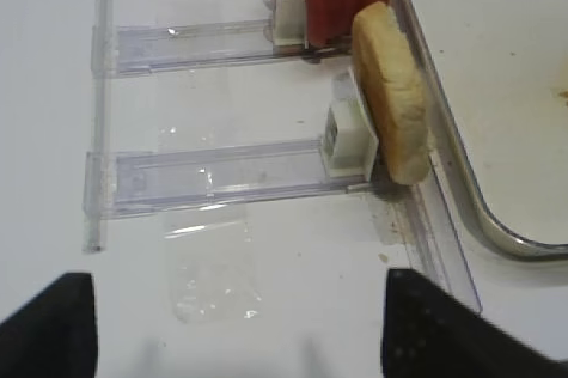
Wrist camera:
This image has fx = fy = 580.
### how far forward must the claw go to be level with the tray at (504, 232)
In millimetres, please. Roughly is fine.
148 mm

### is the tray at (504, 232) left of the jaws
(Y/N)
N

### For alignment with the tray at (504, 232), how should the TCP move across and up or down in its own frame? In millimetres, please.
right by 128 mm and down by 57 mm

